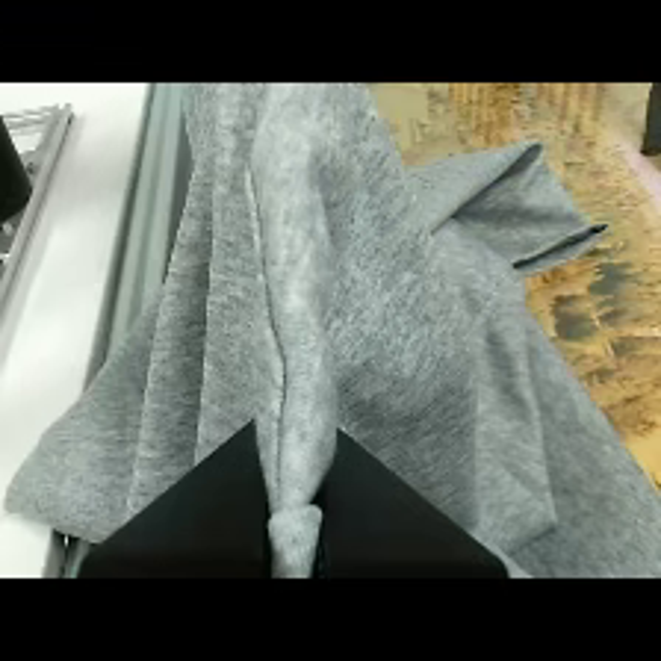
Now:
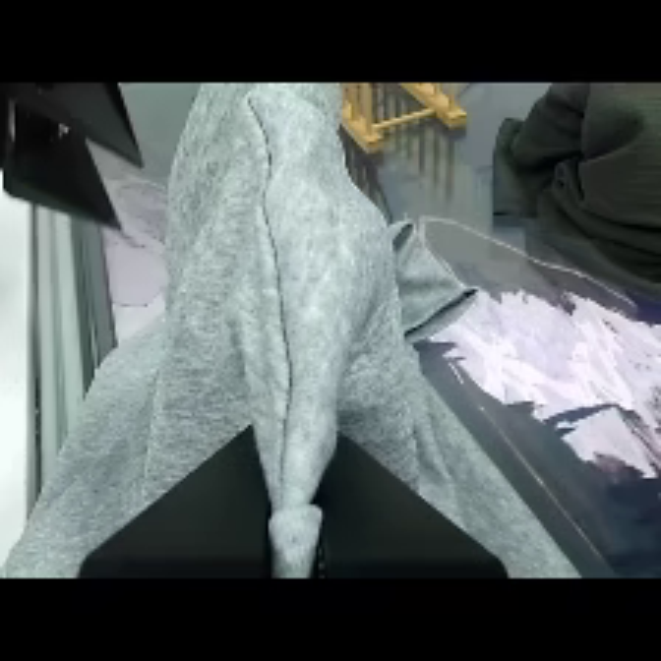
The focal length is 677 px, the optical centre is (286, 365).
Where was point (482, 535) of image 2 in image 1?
[572, 480]
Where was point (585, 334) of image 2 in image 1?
out of view
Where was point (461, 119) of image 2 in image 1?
out of view
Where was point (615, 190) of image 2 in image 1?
out of view
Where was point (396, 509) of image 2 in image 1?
on the gripper
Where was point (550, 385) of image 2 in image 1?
out of view
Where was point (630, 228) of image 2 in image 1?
out of view
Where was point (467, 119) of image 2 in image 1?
out of view
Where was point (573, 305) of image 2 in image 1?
out of view
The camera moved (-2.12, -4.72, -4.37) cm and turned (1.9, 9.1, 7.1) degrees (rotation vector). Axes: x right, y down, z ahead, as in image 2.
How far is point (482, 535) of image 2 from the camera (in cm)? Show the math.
In image 1: (572, 480)
Lens distortion: small
Without the rotation = (572, 480) rotated by (-1.9, -9.1, -7.1) degrees = (466, 468)
Parallax in y = 468 - 535 = -67 px
Pixels from centre = 468 - 365 = 103 px
Depth = (focal length * move down - pixels from centre * move ahead) / parallax = (677 * (-4.72) - 103 * (-4.37)) / (-67) = (-3195.44 - (-450.11)) / (-67) = -2745.33 / (-67) = 41.0 cm
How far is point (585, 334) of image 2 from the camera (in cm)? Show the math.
In image 1: out of view, so can't triangulate
Depth by eye: about 56.2 cm
